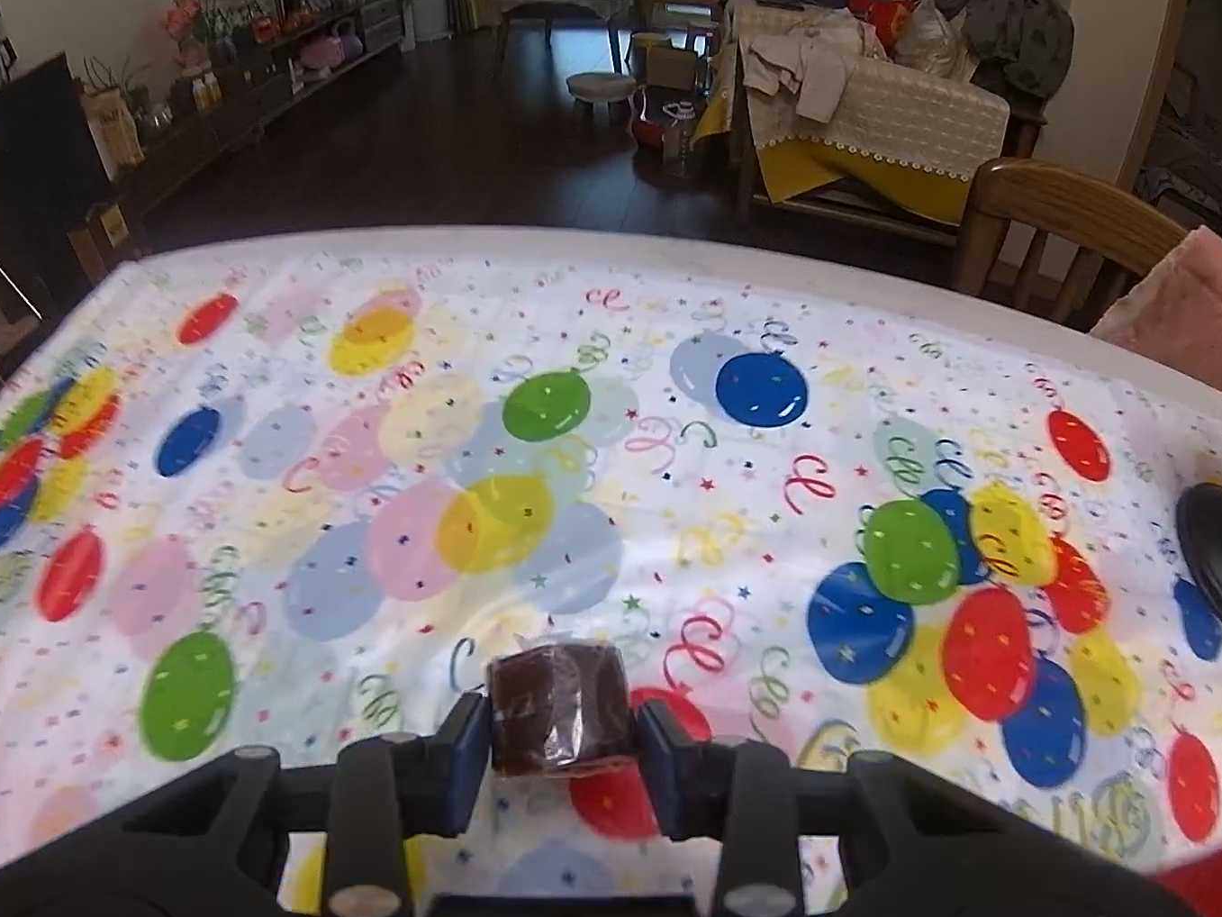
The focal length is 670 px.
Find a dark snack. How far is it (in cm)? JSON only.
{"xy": [562, 698], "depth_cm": 14.4}
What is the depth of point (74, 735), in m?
0.208
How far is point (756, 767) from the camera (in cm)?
9.0
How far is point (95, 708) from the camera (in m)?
0.215
